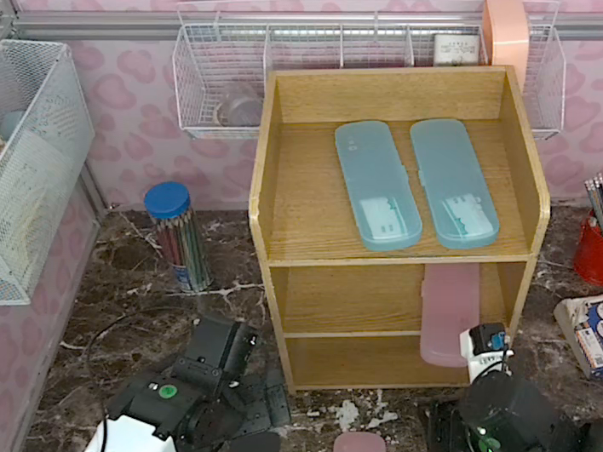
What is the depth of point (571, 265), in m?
1.140
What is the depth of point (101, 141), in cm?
116.5
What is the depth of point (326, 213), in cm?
78.2
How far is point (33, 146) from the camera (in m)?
0.892
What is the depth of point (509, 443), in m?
0.554
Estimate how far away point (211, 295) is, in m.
1.109
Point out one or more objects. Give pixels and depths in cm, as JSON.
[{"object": "small white card in basket", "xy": [448, 48], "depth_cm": 93.6}, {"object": "blue-capped pencil tube", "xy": [169, 205], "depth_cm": 96.6}, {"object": "pink box in basket", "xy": [508, 13], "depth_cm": 84.7}, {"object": "white wire back basket", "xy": [223, 53], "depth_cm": 98.5}, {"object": "wooden three-tier shelf", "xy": [362, 182], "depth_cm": 79.9}]
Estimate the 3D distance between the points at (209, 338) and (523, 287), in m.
0.381
